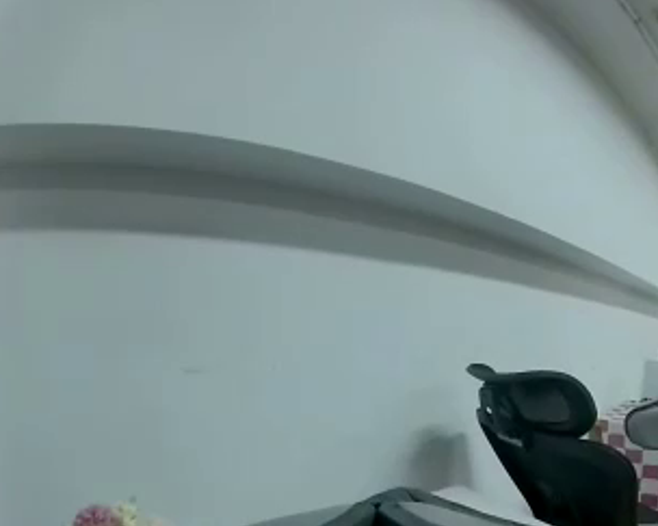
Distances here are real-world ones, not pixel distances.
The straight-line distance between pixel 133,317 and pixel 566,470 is 95.6 centimeters.
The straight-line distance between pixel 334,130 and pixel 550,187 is 92.9 centimeters.
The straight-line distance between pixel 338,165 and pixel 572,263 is 126.4 centimeters.
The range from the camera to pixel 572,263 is 131.7 centimeters.
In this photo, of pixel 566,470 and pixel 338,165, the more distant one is pixel 338,165.
